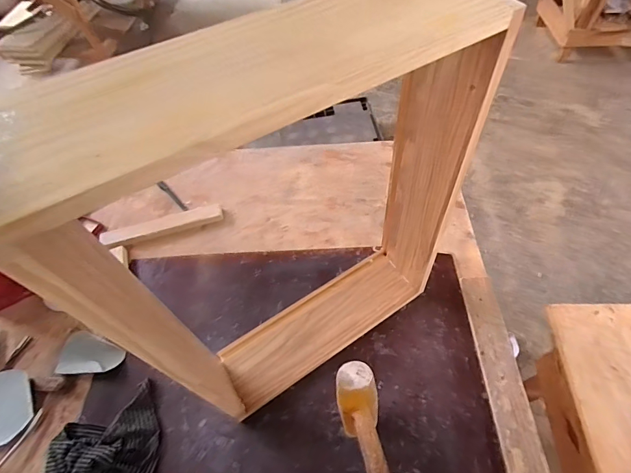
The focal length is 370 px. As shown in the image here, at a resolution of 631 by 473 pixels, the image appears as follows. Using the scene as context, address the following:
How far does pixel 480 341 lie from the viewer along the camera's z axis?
2.197 ft

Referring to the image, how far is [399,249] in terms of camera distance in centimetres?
69.3

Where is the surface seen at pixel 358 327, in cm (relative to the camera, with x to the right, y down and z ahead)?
(8.3, 16.9, 70.6)

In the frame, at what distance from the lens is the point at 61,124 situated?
0.774ft

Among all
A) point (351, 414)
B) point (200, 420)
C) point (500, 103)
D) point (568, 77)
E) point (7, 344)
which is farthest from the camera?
point (568, 77)

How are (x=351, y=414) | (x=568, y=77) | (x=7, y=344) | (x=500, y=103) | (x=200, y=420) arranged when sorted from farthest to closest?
(x=568, y=77)
(x=500, y=103)
(x=7, y=344)
(x=200, y=420)
(x=351, y=414)

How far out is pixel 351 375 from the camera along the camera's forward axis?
22.27 inches

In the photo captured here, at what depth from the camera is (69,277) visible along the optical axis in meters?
0.269

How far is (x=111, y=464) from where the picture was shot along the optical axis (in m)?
0.607

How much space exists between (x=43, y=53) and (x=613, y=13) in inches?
127.74

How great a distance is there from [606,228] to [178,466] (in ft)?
5.920

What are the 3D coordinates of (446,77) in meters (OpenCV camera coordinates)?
(0.141, -0.170, 0.379)

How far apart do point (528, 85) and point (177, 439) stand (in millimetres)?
2359

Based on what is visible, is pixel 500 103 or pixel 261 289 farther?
pixel 500 103

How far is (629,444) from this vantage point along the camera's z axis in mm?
600

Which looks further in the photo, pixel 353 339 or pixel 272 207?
pixel 272 207

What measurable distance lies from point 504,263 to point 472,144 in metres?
1.340

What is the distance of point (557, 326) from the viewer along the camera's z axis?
70.5 cm

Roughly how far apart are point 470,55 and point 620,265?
167.0cm

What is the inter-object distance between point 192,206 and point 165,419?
0.459 m

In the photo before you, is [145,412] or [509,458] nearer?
[509,458]

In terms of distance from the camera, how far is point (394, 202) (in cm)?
62.4

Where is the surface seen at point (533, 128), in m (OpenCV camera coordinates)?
(1.117, -0.551, 1.790)
